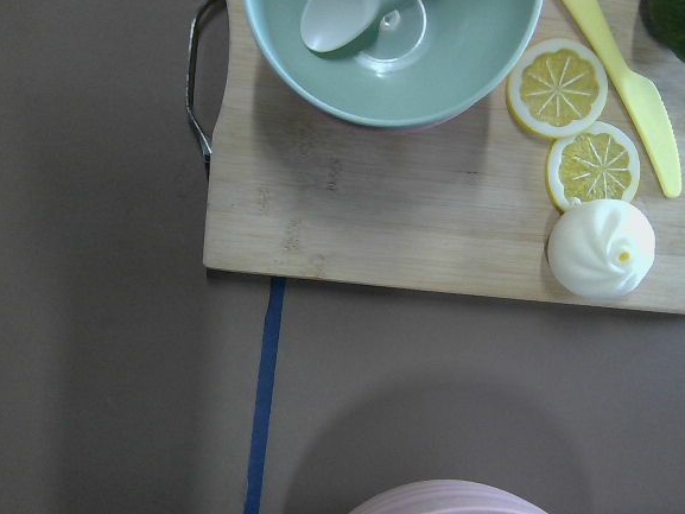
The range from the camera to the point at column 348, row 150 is 32.0cm.
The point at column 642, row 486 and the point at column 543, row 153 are 22.6cm apart.
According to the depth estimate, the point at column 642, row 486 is 35.1cm from the camera.
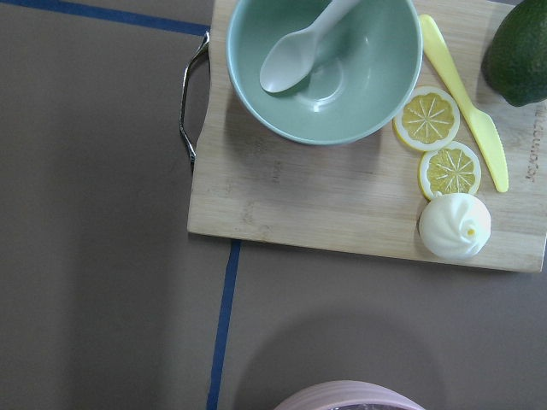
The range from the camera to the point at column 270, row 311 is 35.9cm.
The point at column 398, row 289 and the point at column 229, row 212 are 17.2cm apart.
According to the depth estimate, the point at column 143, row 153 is 34.8cm from the camera.
